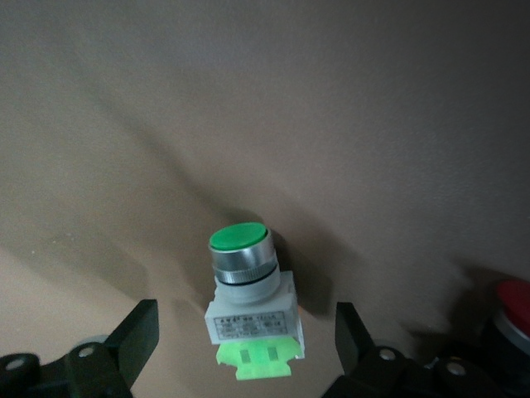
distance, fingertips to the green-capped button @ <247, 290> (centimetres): 4.9
